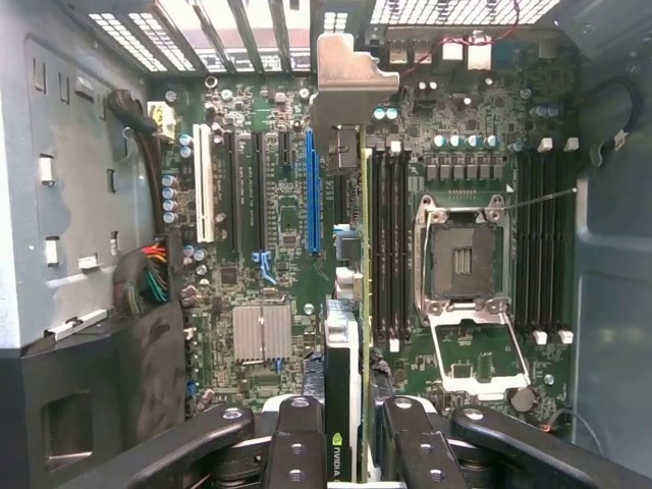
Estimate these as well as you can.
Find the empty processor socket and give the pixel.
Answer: 463,261
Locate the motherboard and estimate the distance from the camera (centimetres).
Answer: 275,255, 31 cm
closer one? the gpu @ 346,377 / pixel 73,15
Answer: the gpu @ 346,377
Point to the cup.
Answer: not in this picture
